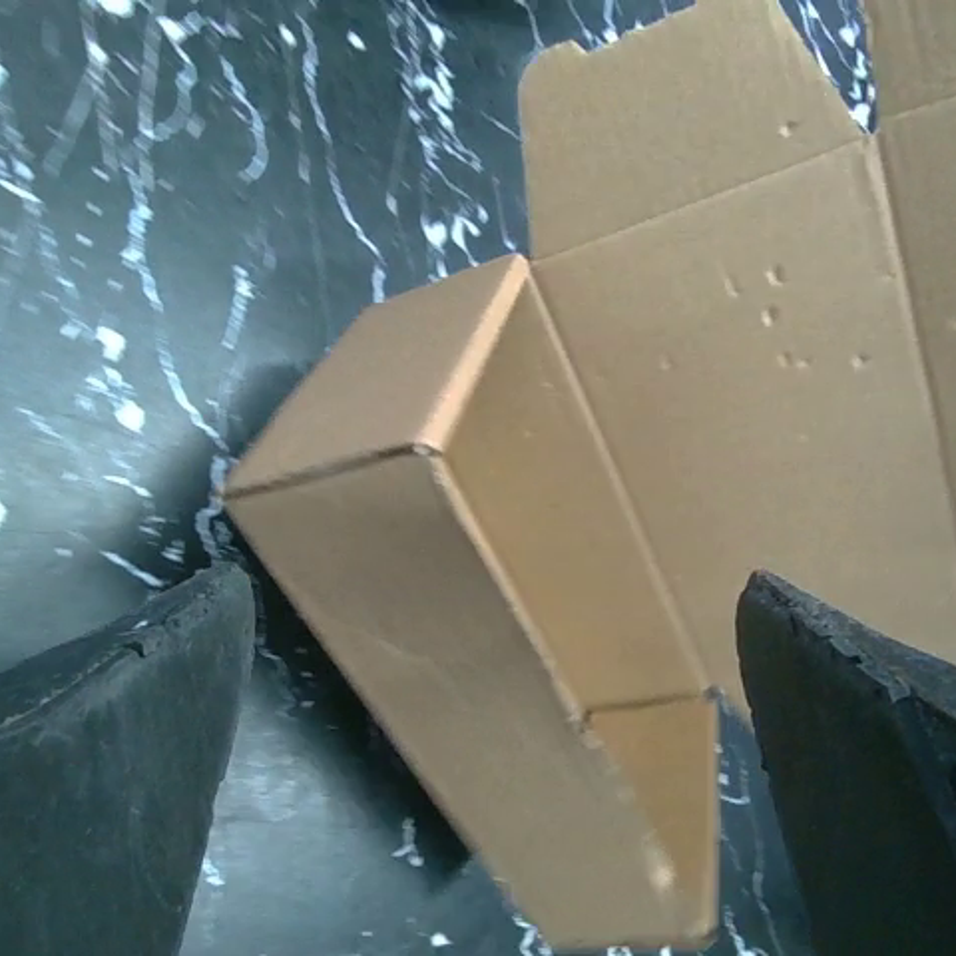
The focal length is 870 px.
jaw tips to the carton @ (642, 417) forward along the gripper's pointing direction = 95 millimetres
